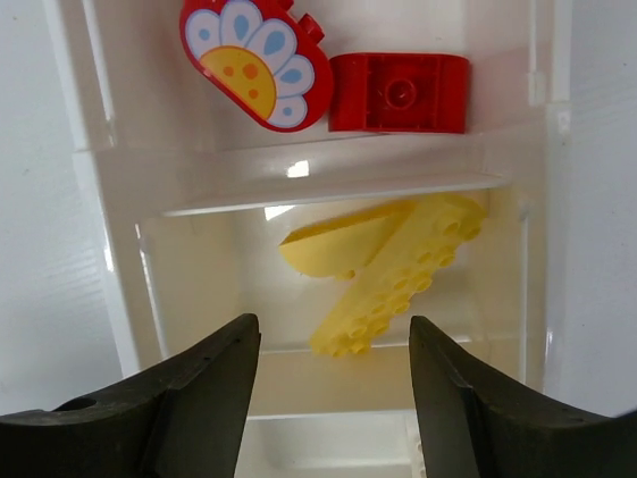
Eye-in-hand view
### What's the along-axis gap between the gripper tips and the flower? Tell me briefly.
Close to 0.087 m.

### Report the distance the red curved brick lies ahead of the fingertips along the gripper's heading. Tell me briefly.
About 0.098 m, forward only.

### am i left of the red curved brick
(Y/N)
Y.

